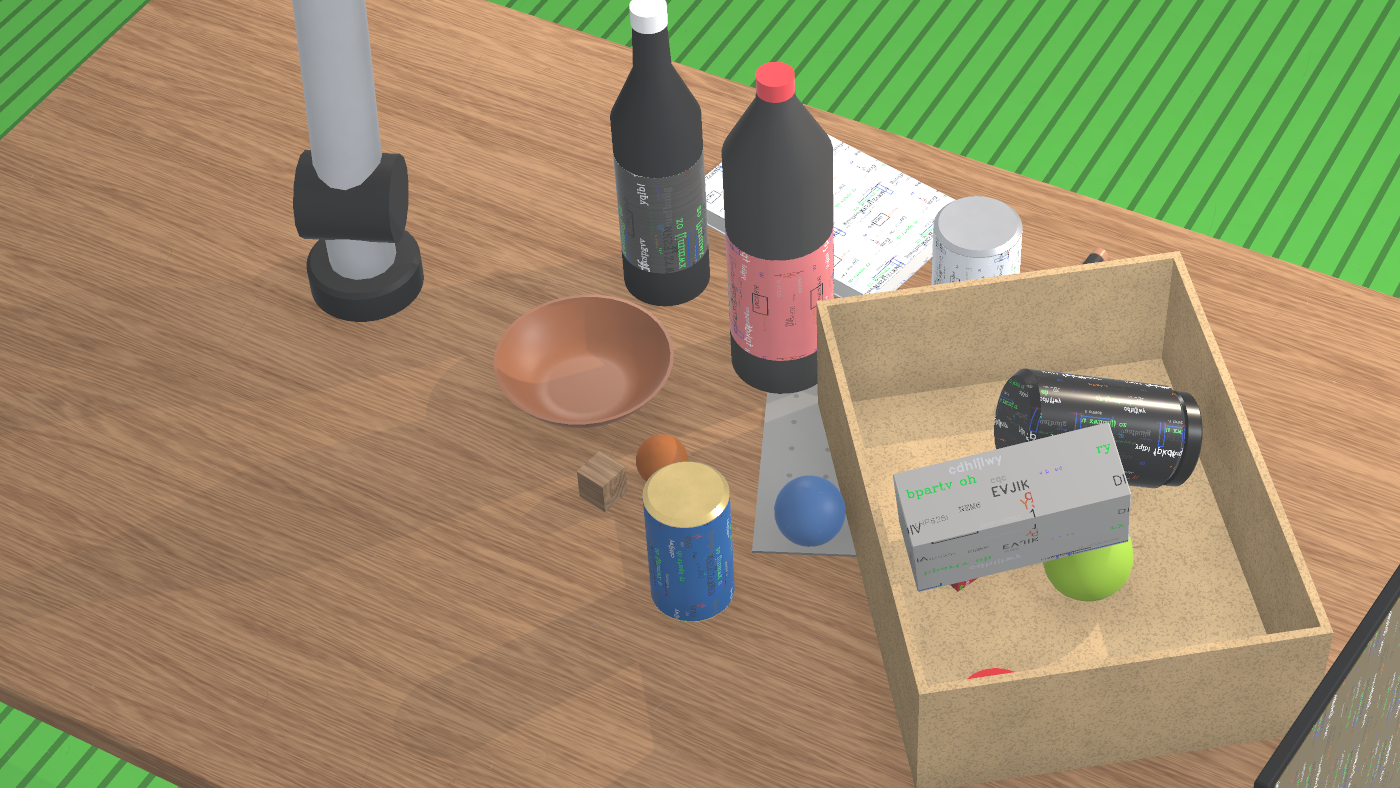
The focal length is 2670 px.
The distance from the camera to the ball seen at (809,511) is 6.9 ft.
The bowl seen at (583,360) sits 7.5 ft from the camera.
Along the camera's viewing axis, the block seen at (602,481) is 7.1 ft out.
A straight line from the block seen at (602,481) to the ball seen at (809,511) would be 0.6 ft long.
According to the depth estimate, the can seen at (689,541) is 6.6 ft from the camera.
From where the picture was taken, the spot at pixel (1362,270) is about 11.8 ft away.
